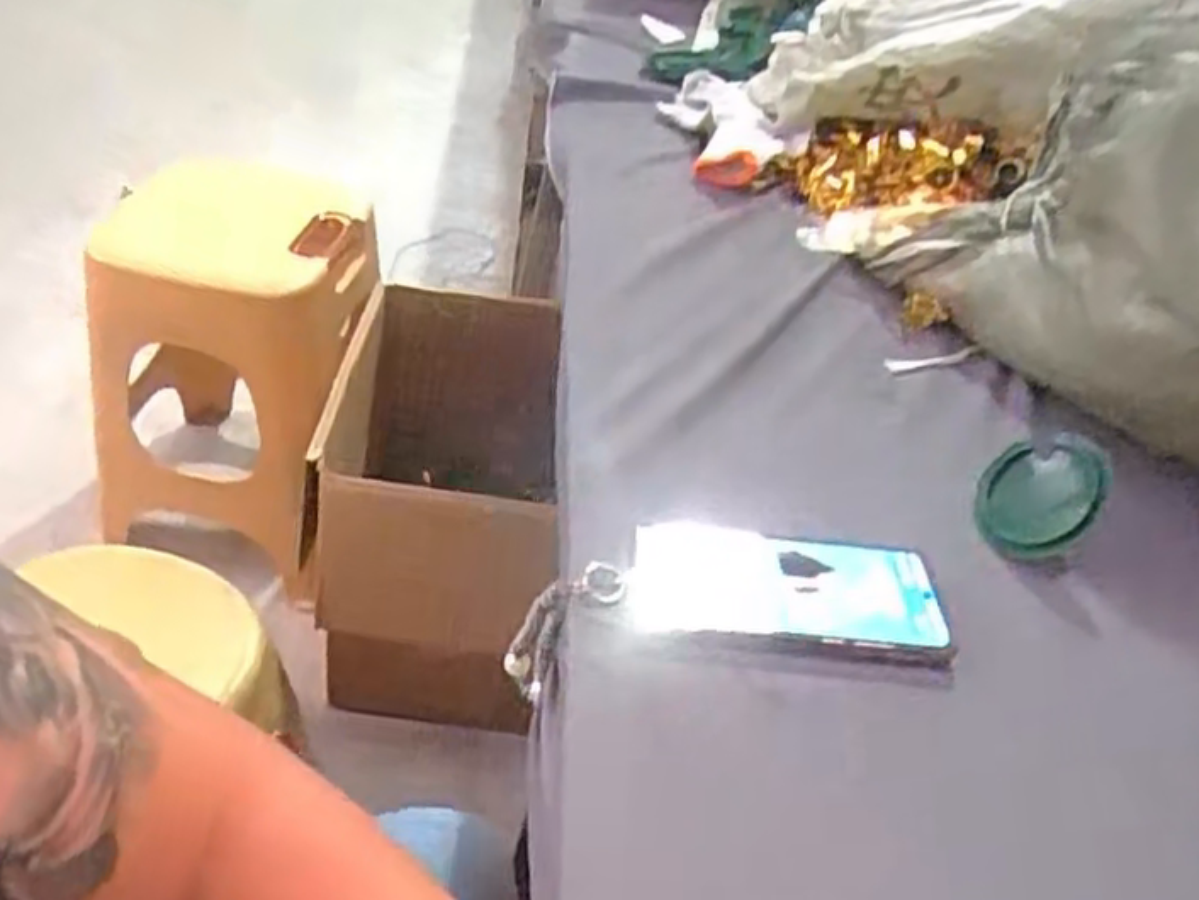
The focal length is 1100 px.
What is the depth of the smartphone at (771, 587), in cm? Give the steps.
Edge pixels: (630, 572), (945, 614)
Physical size parallel to the image plane ~ 17.3 cm
Apparent size = sqrt((945 - 630)**2 + (614 - 572)**2) = 318 px
Distance from the camera = focal length * physical size / apparent size = 1100 * 17.3 / 318 = 59.8 cm
